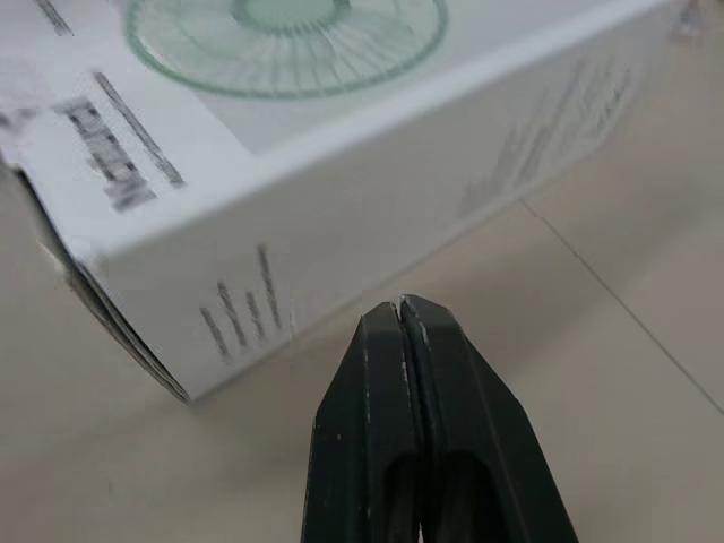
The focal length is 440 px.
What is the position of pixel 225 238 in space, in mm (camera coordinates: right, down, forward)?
(-33, -8, 105)

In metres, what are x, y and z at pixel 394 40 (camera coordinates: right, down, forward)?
(0.009, -0.071, 0.135)

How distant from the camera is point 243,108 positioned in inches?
4.52

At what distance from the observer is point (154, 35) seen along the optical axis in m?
0.13

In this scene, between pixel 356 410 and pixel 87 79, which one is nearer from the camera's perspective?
pixel 356 410

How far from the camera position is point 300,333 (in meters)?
0.17

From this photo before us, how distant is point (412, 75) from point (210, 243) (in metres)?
0.07

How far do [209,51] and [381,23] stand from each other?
0.179ft

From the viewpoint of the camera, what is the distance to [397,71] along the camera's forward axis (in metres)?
0.13

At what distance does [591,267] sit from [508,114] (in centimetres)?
10.0

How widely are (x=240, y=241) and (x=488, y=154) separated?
9.5 cm

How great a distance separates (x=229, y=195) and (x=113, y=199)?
2.4 cm

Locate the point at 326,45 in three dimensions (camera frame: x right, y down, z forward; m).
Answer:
(-0.012, -0.068, 0.133)

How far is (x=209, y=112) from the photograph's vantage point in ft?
0.37

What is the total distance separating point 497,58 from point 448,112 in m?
0.03

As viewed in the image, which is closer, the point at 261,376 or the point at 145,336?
the point at 145,336

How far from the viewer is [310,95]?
0.12 metres

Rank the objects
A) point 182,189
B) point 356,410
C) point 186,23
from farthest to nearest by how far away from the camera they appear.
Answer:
1. point 186,23
2. point 182,189
3. point 356,410

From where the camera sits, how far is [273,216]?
0.362 feet

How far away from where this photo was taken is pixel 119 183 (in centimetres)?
9.7

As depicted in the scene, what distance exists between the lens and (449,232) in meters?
0.18

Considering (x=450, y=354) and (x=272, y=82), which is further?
(x=272, y=82)

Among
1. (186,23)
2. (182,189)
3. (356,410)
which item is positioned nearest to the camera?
(356,410)
